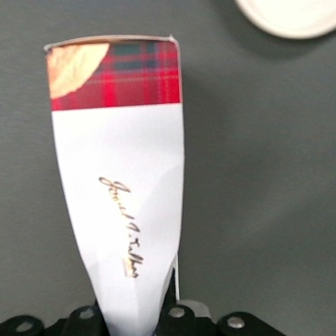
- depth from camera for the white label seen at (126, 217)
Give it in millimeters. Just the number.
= 107
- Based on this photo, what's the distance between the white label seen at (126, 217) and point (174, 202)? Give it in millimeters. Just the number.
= 16
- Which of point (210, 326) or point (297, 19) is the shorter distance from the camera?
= point (210, 326)
